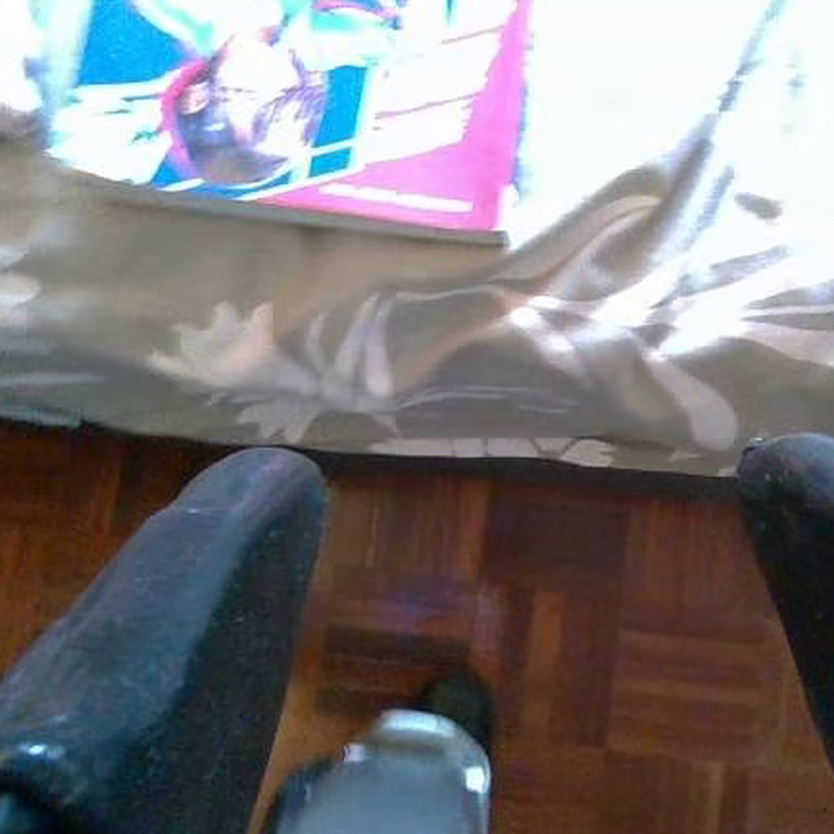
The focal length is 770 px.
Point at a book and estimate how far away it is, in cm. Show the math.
Location: (354, 102)
Edge pixels: (75, 69), (521, 111)
Apparent size = √((521 − 75)² + (111 − 69)²) = 448 px
Actual size ≈ 16.9 cm
Distance = focal length × actual size / apparent size = 770 × 16.9 / 448 = 29.0 cm
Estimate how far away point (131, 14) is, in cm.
28.6
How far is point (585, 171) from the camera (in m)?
0.309
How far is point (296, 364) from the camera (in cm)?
34.9
